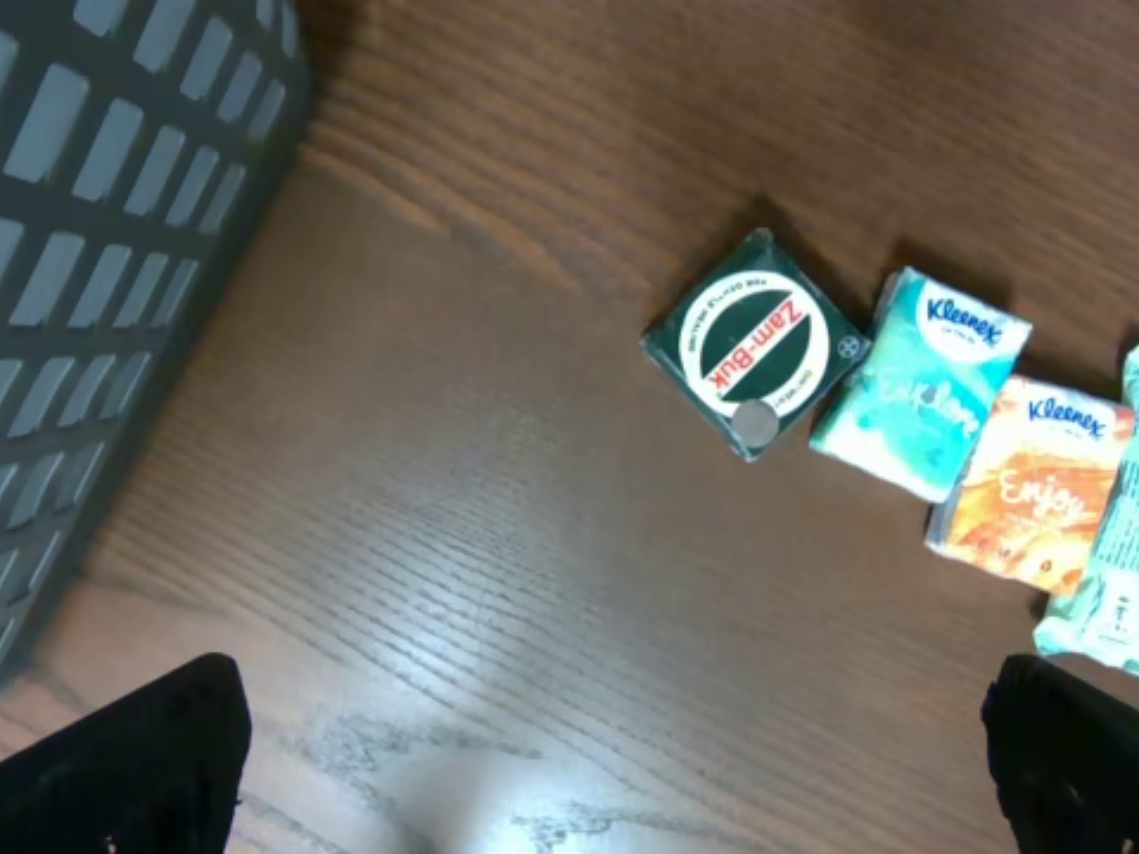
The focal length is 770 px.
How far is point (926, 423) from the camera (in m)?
0.28
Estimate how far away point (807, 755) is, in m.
0.32
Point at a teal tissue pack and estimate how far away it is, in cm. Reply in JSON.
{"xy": [905, 418], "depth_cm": 28.0}
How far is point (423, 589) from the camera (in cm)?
31.8
